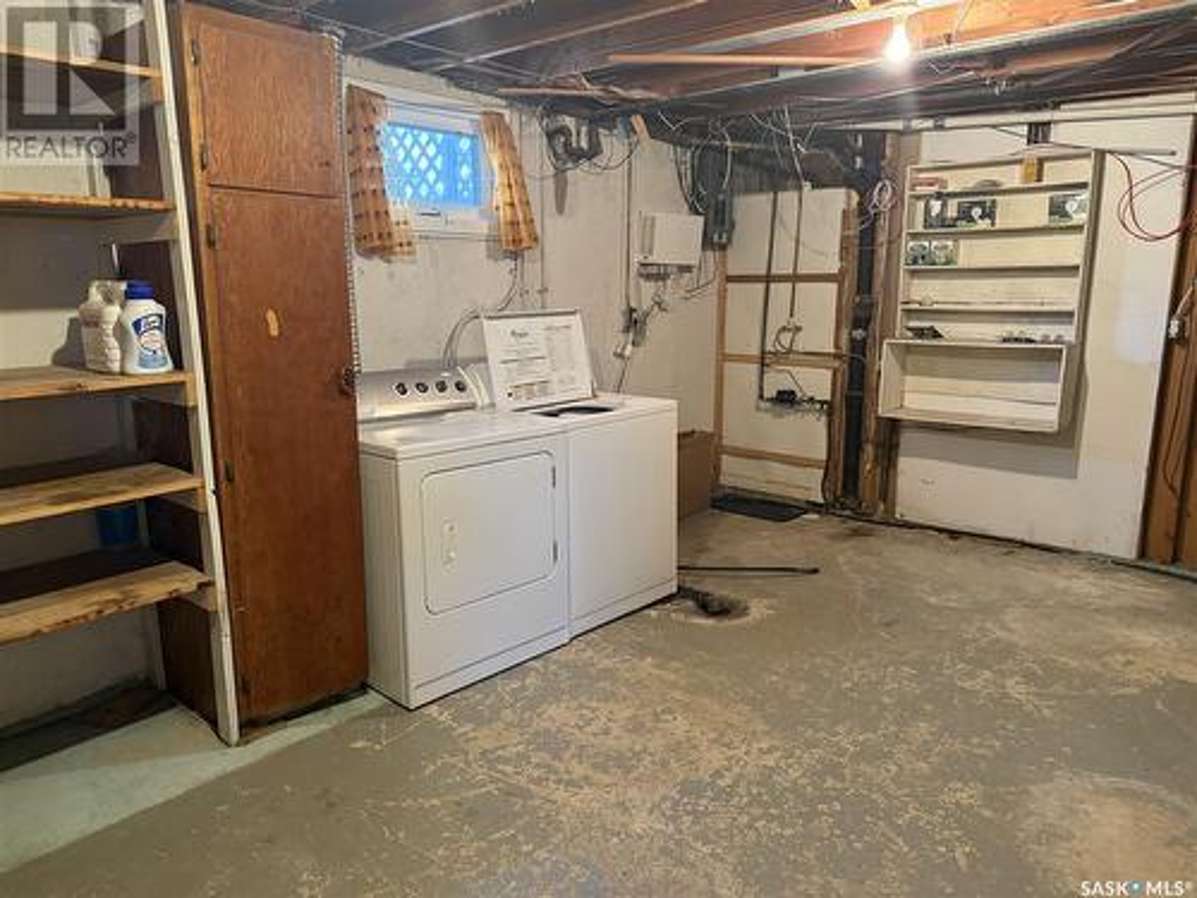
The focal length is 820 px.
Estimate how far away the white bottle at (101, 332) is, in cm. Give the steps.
Endpoints: (101, 280), (99, 372)
True span ~ 24.1 cm
Apparent span = sqrt((101 - 99)**2 + (372 - 280)**2) = 92 px
Distance from the camera = focal length * true span / apparent span = 820 * 24.1 / 92 = 214.8 cm
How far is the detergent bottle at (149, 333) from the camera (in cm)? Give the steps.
Endpoints: (141, 280), (148, 375)
True span ~ 24.4 cm
Apparent span = sqrt((148 - 141)**2 + (375 - 280)**2) = 95 px
Distance from the camera = focal length * true span / apparent span = 820 * 24.4 / 95 = 210.6 cm
